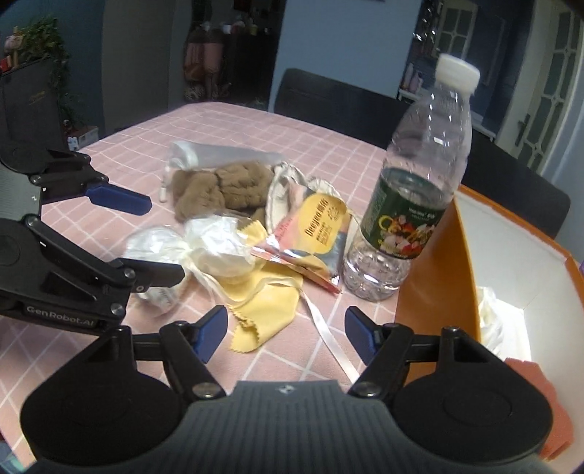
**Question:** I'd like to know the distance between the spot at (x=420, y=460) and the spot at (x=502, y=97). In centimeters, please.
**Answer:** 243.5

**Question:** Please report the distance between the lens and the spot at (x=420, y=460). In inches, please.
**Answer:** 1.3

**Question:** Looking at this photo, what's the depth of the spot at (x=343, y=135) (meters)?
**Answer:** 0.626

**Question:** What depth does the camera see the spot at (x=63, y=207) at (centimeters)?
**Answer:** 28.5

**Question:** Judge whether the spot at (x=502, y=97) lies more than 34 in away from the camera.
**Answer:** Yes

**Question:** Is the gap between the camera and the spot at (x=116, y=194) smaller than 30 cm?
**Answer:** Yes

